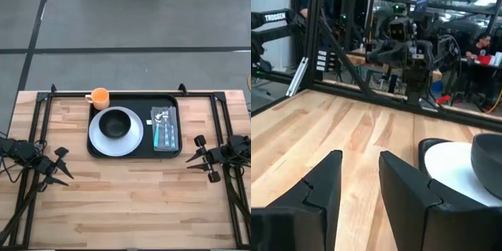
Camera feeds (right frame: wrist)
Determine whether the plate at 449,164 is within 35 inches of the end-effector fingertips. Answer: yes
